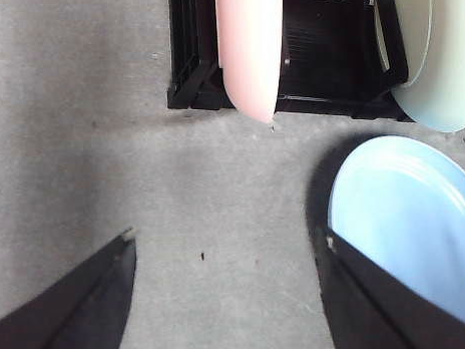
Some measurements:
Query: wrist view, fingers at the pale white plate @ [450, 2], up or down? Reply in plain English.
Result: It has to go up to point at the pale white plate @ [450, 2].
Query: Is the blue plate @ [419, 224] leftward or rightward of the gripper? Reply in plain English.
Result: Right!
Query: What is the current distance between the fingertips and the rack @ [320, 53]? Reply in plain English.
Result: It measures 325 millimetres.
